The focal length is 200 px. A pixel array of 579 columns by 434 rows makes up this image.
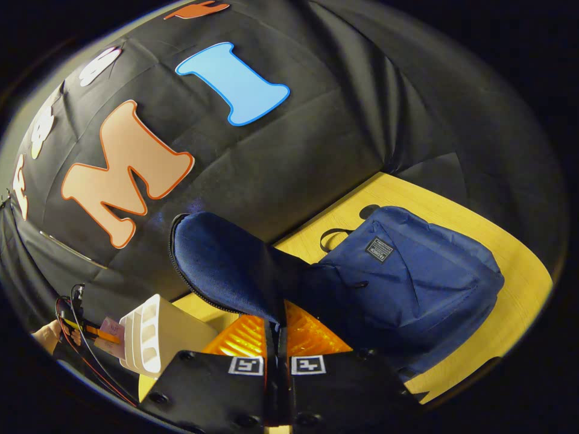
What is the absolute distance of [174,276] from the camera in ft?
1.798

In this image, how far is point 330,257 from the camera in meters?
0.313

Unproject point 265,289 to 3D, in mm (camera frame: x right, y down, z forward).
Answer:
(-16, 54, 121)

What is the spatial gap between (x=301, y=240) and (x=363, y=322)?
33.7cm

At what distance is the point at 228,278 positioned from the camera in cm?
10.6

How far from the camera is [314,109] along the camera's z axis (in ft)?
1.287

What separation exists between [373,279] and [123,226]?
1.966 ft

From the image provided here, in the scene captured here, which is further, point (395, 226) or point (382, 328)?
point (395, 226)

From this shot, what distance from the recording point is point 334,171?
0.496 m

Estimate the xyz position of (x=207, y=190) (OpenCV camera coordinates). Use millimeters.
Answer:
(-191, -71, 425)

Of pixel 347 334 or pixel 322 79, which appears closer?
pixel 347 334

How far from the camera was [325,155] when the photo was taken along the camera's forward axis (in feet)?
1.514

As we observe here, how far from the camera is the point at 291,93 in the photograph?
0.361 m

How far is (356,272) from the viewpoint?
0.265 meters

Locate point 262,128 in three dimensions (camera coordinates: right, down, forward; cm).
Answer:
(-5.8, -22.2, 38.8)

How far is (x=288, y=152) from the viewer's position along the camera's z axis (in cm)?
43.1

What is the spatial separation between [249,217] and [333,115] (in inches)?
14.38

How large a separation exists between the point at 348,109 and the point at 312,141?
147 mm

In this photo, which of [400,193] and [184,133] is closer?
[184,133]

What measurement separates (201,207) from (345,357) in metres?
0.458

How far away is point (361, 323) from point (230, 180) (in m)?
0.407

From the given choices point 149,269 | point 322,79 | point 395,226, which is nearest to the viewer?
point 395,226

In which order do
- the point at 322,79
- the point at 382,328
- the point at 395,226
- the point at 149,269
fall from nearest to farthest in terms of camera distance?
1. the point at 382,328
2. the point at 395,226
3. the point at 322,79
4. the point at 149,269
